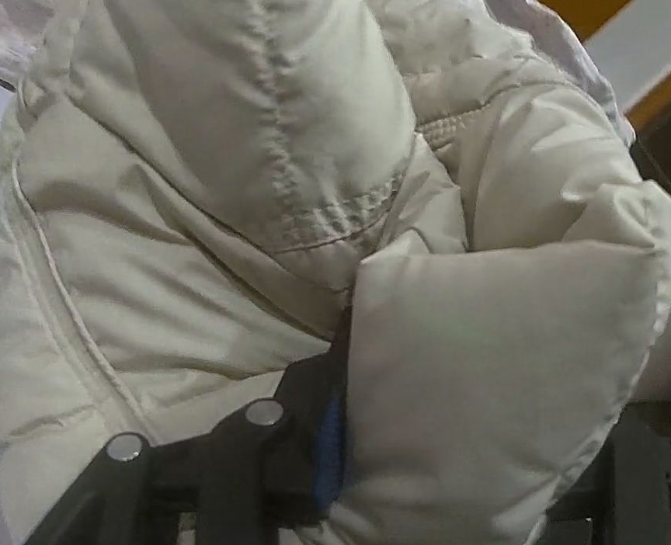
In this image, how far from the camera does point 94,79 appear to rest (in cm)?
14.4

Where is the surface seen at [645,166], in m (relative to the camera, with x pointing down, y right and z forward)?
(-0.321, 0.975, 1.256)

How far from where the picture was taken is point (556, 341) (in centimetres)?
6.2

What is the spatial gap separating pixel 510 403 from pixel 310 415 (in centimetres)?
3.7

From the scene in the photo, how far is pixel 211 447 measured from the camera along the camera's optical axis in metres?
0.079

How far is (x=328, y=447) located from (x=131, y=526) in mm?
37

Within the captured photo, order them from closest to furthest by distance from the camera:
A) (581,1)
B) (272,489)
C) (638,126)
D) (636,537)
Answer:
(636,537)
(272,489)
(581,1)
(638,126)

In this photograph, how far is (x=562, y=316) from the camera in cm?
6.2

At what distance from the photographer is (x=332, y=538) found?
0.273 feet

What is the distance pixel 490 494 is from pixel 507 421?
14 mm

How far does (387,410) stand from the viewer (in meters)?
0.074

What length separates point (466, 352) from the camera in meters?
0.067

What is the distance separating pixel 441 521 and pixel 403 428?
1.8 centimetres

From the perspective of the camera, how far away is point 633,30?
0.564 m

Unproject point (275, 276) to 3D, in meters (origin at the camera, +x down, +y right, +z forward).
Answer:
(0.002, -0.019, 0.148)

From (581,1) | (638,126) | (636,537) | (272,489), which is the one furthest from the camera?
(638,126)

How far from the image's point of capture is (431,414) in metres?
0.070

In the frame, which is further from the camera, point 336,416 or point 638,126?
point 638,126

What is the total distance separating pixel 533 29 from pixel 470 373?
552mm

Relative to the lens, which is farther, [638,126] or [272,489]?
[638,126]

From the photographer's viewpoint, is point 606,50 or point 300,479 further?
point 606,50

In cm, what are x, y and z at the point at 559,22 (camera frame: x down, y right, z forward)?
(-29.9, 26.0, 47.0)
